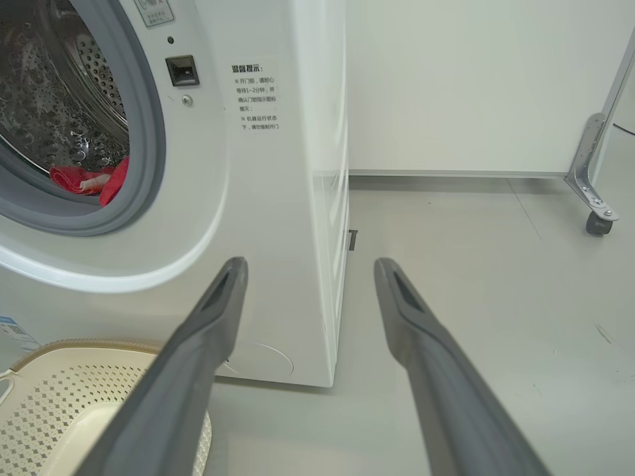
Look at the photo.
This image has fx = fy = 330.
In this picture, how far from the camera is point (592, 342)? 55.7cm
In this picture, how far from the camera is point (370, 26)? 72.2cm
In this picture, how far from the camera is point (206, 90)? 25.5cm
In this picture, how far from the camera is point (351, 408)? 48.5cm
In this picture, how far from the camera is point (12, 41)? 50.4cm
